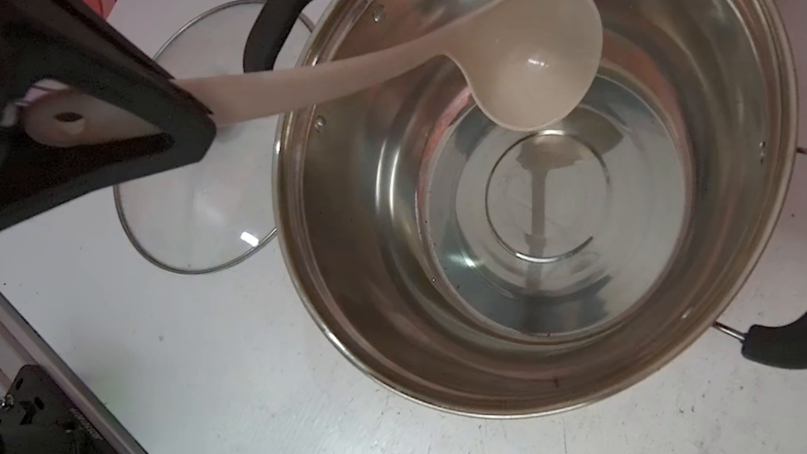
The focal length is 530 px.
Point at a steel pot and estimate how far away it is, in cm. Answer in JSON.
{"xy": [510, 270], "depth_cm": 37.1}
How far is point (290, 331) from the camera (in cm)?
41.7
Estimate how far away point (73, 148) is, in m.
0.153
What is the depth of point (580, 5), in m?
0.312
